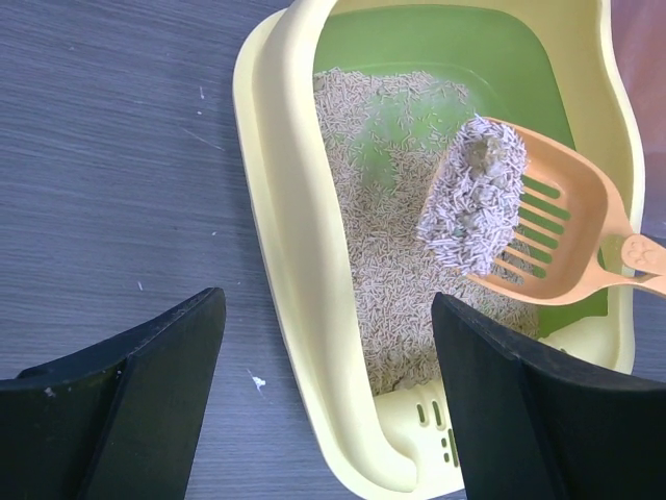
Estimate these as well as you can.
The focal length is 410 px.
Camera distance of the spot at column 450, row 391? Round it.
12 centimeters
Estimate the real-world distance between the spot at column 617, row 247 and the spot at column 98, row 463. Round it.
27 centimeters
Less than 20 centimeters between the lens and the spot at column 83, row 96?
no
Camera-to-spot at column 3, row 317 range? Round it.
28 centimeters
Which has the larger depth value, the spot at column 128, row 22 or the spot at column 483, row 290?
the spot at column 483, row 290
